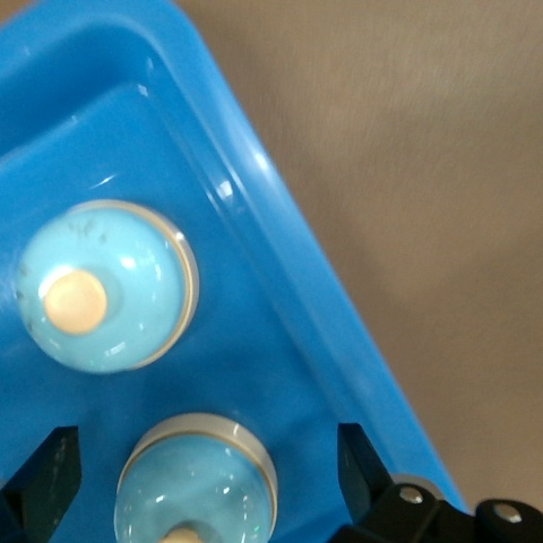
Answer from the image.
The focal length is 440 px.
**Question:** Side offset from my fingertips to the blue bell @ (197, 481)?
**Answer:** Left by 0.3 cm.

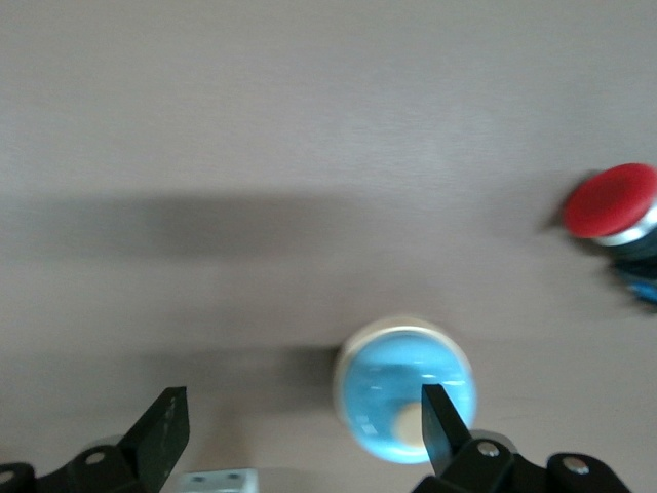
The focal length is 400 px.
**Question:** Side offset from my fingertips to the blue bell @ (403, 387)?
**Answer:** Right by 4.1 cm.

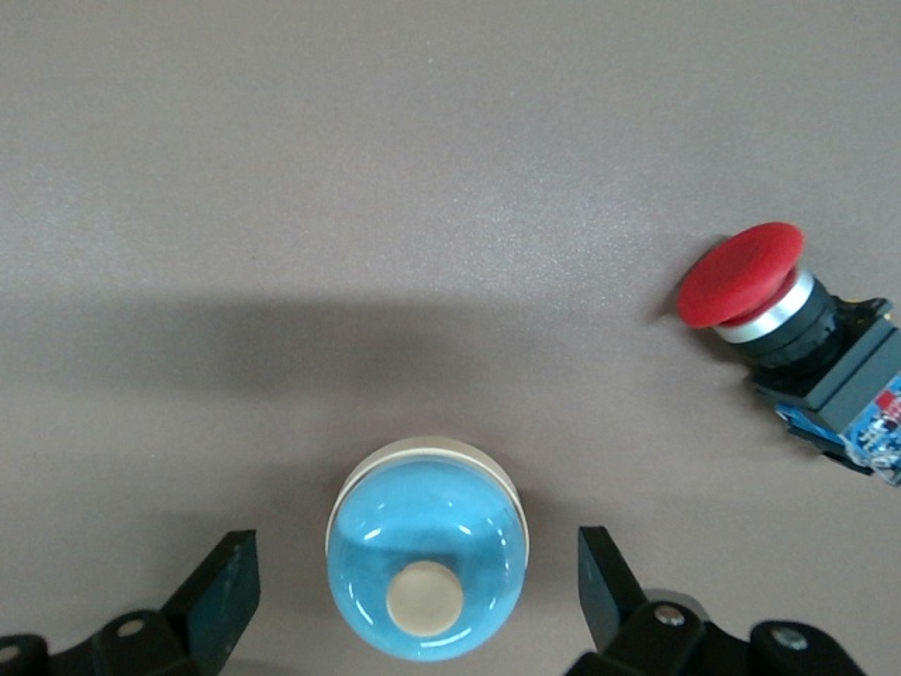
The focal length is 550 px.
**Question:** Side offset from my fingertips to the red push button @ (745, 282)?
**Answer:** Right by 8.5 cm.

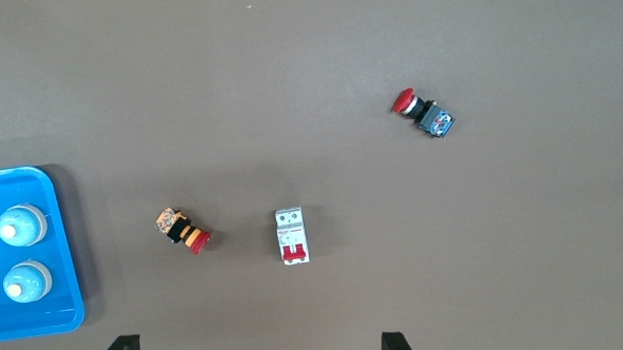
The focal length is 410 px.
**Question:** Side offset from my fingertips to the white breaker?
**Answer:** Right by 2.0 cm.

